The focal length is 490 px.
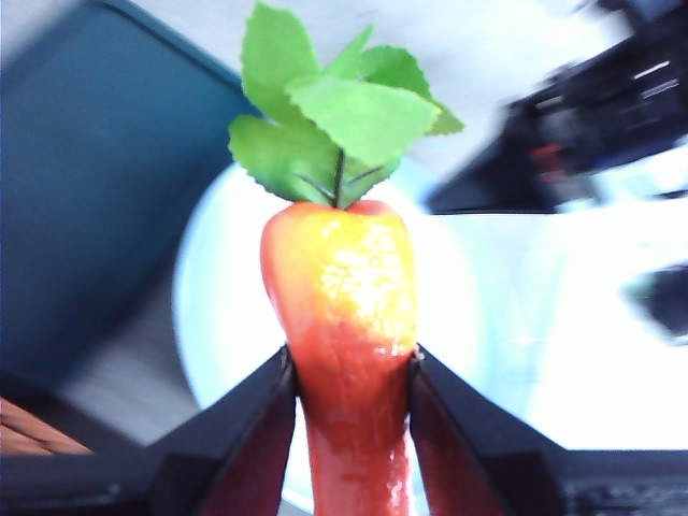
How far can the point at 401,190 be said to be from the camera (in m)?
0.401

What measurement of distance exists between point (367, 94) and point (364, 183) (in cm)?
2.0

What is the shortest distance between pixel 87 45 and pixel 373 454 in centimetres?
36.7

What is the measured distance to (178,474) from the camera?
0.225ft

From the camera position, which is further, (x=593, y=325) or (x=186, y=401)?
(x=593, y=325)

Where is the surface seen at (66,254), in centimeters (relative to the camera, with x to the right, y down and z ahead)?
(-17.7, -0.3, 30.3)

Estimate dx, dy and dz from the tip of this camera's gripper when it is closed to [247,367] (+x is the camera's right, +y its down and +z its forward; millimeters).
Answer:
(-69, 41, 196)

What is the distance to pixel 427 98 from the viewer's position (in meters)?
0.125

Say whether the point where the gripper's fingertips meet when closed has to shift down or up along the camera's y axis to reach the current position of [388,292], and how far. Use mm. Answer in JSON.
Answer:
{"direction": "up", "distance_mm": 22}

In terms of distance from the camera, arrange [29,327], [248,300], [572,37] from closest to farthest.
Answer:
[29,327], [248,300], [572,37]

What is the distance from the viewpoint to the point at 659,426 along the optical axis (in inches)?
16.31

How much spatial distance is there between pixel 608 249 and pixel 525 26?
0.273m

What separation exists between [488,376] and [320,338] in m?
0.295

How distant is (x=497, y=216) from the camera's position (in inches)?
17.18

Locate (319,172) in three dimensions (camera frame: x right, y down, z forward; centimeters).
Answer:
(-0.8, -2.0, 11.5)

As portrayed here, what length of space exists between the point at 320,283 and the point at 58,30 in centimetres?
35.7

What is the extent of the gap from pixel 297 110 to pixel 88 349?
24.2cm

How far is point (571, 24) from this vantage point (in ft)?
1.930

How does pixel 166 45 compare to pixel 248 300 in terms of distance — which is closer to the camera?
pixel 248 300

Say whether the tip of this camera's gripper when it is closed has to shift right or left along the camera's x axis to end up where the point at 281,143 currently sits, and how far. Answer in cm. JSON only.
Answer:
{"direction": "left", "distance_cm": 1.8}

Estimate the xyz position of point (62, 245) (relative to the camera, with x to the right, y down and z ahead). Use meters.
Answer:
(-0.179, -0.008, 0.304)

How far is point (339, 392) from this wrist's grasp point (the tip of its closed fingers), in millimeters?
10

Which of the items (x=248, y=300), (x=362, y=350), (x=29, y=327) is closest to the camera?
(x=362, y=350)

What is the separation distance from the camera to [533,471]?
0.068 metres

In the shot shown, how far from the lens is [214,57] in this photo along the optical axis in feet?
1.283

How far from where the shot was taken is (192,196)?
1.122ft

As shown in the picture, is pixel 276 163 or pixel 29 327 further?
pixel 29 327
